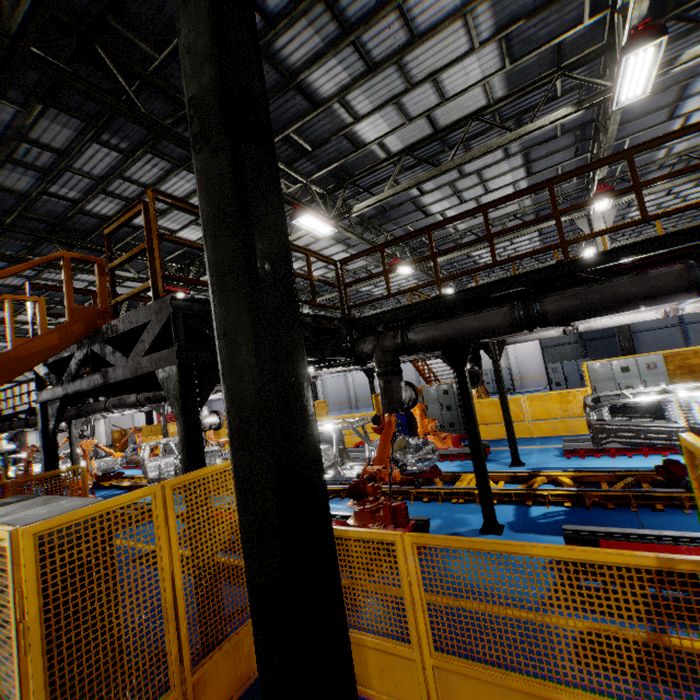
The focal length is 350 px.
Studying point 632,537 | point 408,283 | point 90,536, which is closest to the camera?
point 90,536

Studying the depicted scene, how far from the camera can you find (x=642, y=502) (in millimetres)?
5969

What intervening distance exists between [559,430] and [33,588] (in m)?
13.3

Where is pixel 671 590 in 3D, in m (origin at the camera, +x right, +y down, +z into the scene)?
(3.52, 2.63, 3.84)

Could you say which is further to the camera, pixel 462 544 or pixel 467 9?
pixel 467 9

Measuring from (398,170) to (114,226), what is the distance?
7.88 m

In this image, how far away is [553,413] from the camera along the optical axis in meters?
12.0

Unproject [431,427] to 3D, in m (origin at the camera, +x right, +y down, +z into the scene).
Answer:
(2.56, 2.43, 11.01)

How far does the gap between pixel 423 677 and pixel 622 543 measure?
2.71 metres

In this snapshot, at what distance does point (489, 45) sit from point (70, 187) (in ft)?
34.9

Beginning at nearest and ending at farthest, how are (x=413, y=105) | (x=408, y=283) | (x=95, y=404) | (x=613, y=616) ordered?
(x=613, y=616)
(x=413, y=105)
(x=95, y=404)
(x=408, y=283)

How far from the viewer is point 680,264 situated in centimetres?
438

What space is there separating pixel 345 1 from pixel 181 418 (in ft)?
23.4

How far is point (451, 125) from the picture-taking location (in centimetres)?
922

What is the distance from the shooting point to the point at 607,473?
7.20m

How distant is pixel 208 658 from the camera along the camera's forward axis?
3326 mm

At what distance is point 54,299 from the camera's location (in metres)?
16.8

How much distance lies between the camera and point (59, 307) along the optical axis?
17.9m

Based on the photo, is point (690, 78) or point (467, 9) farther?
point (690, 78)

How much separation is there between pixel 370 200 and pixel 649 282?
7700 millimetres

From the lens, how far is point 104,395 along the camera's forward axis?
22.2 ft

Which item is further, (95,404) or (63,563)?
(95,404)

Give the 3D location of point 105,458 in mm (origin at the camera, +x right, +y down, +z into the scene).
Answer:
(-12212, 5437, 17484)
